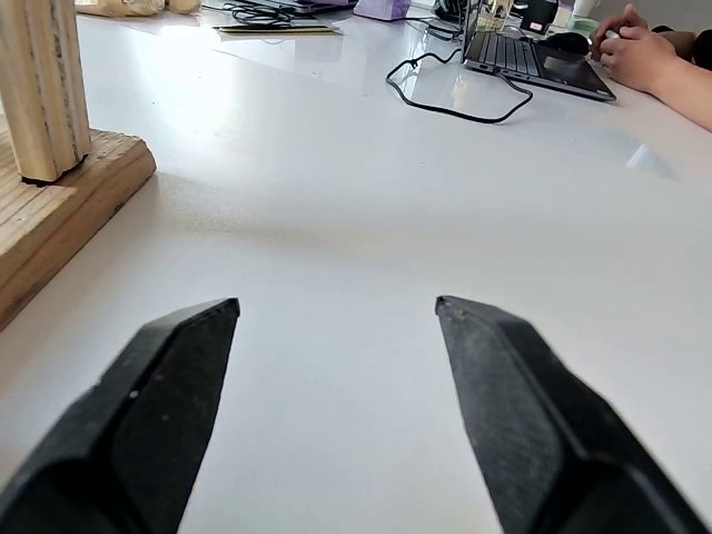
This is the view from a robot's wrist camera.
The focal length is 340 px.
Give the depth of the laptop @ x=534, y=60 relative to the camera.
About 59.7 cm.
Which is further off, point x=403, y=43 or point x=229, y=247?
Point x=403, y=43.
If you measured straight from point x=229, y=247 to the laptop @ x=534, y=60 with a ruler, what would you get?
About 68.0 cm.
Tell me how far into the scene point x=498, y=234 sits, measured from the camera.
About 23.8 cm.
Which one's further back, point x=696, y=110 or point x=477, y=224?
Point x=696, y=110.
